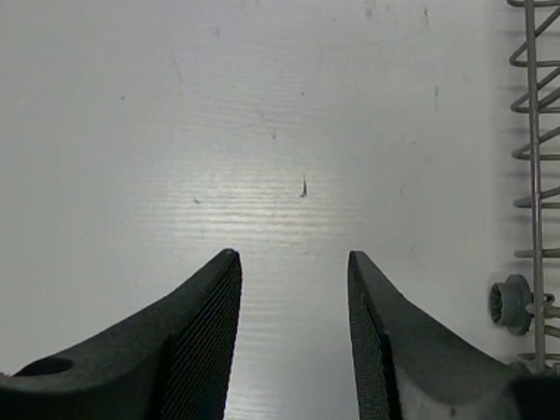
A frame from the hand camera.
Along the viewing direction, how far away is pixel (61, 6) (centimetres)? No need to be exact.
40
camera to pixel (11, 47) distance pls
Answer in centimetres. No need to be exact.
40
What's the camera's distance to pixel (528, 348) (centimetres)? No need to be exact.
35
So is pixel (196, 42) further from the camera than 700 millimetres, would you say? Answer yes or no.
No
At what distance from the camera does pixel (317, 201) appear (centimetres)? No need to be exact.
37
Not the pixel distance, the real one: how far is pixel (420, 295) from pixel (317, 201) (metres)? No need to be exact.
0.09
